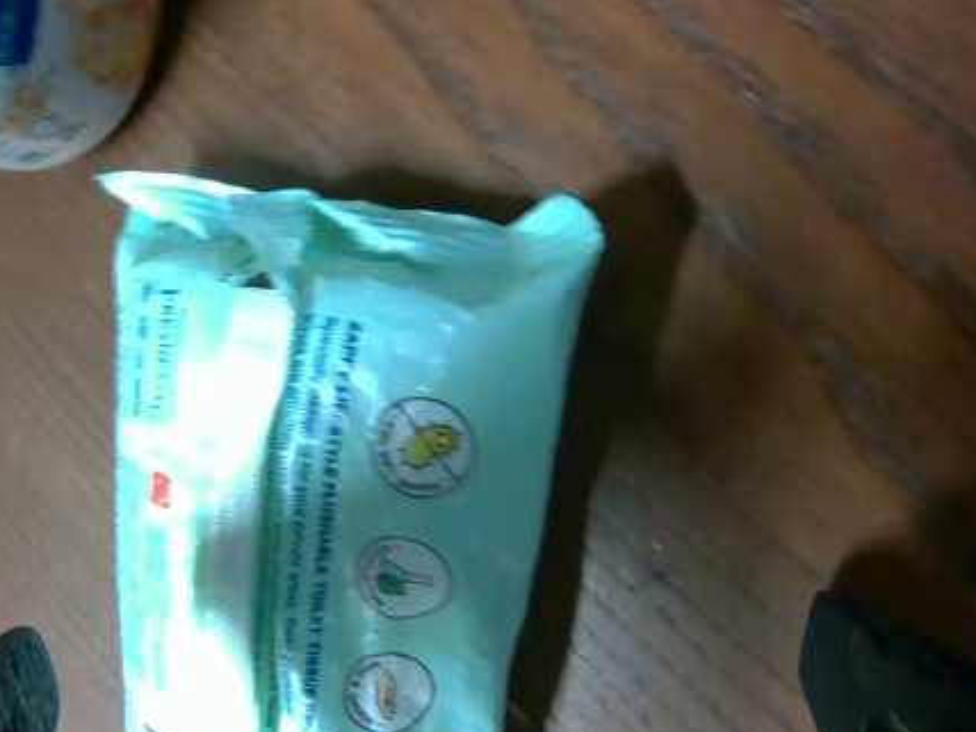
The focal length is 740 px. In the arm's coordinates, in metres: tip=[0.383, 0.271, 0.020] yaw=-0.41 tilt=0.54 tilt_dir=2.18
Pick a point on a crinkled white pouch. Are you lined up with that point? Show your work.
Crinkled white pouch: at (340, 397)
Where the gripper would land: (421, 662)
Offset right in the picture ≈ -0.009 m
Offset up in the picture ≈ 0.035 m
Picture right, in the arm's axes = (cos(yaw), sin(yaw)) = (cos(-0.41), sin(-0.41)) = (0.917, -0.399)
Picture up, in the arm's axes = (-sin(yaw), cos(yaw)) = (0.399, 0.917)
Move = offset right × picture right + offset up × picture up = -0.009 × (0.917, -0.399) + 0.035 × (0.399, 0.917) = (0.006, 0.036) m
Goal = tip + move = (0.383, 0.271) + (0.006, 0.036) = (0.389, 0.307) m
Distance to move = √(0.006² + 0.036²) = 0.036 m
Lined up (within 0.02 m)? 0.036 ≥ 0.02, so no
